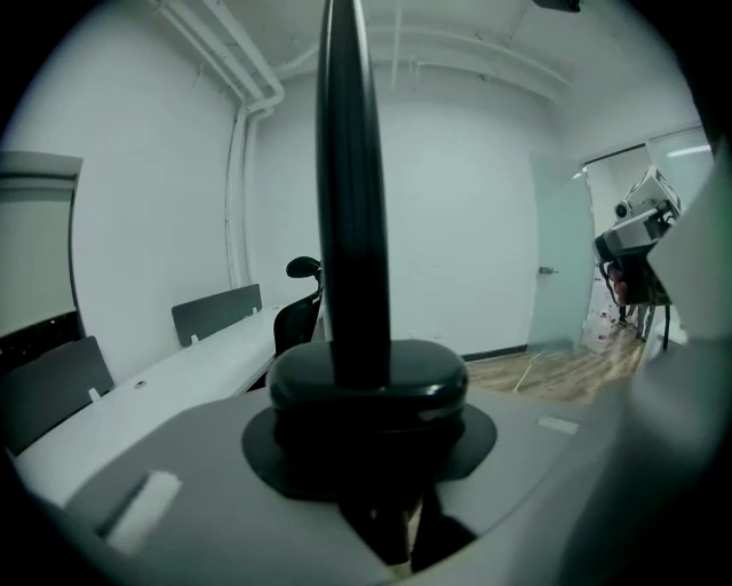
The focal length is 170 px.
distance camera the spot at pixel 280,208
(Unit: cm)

Somewhere near 144.6 cm.

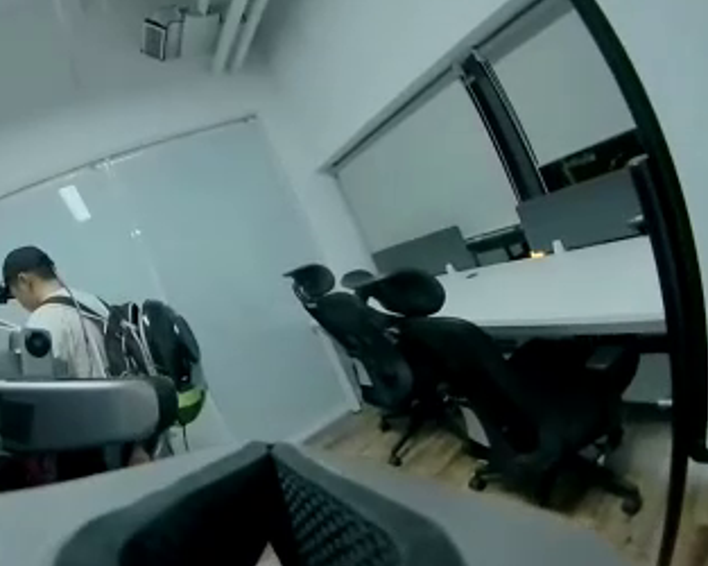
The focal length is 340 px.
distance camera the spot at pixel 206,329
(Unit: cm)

Somewhere near 211.5 cm.

